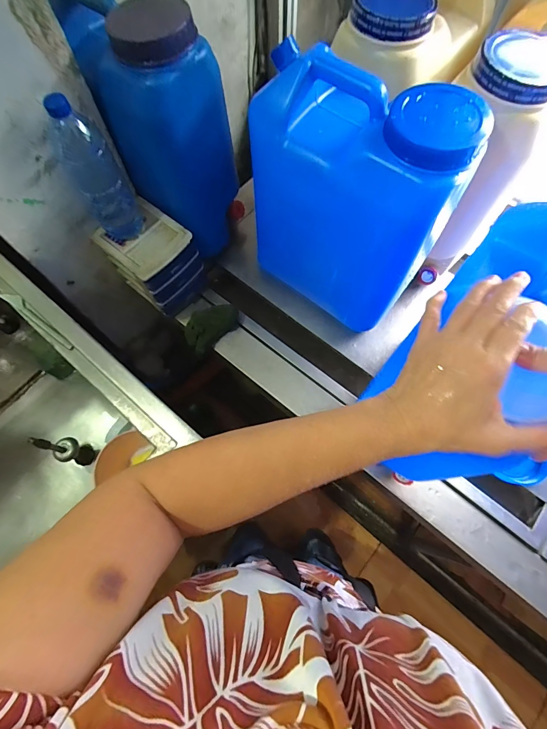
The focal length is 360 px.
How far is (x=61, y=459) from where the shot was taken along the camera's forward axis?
804 mm

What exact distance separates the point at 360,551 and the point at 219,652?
124.6 cm

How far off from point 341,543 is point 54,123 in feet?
4.55

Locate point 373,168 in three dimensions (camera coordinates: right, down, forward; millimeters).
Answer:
(133, -259, 471)

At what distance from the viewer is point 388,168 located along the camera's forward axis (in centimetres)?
45.8

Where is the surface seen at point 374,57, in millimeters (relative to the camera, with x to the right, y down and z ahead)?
(155, -471, 545)

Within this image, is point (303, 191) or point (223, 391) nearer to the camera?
point (303, 191)

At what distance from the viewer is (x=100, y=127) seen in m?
0.61

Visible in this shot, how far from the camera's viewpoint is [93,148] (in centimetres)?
55.6

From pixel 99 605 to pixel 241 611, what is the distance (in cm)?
8.7

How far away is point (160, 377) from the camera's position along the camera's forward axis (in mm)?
1190

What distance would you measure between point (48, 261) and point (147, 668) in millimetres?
731

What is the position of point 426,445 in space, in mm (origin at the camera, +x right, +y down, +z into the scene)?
(116, 62, 270)

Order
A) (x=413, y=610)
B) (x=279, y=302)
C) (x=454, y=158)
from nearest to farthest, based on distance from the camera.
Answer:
1. (x=454, y=158)
2. (x=279, y=302)
3. (x=413, y=610)

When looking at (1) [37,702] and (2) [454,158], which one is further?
(2) [454,158]

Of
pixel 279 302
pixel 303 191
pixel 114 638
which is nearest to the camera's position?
pixel 114 638

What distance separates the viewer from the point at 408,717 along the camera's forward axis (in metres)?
0.17

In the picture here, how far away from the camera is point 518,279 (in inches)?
11.35

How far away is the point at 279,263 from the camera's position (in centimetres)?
78.1

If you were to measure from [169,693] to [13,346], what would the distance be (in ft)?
2.88

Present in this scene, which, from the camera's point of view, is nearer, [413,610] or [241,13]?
[241,13]

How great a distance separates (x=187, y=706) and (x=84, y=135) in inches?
26.91

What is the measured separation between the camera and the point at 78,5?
22.85 inches
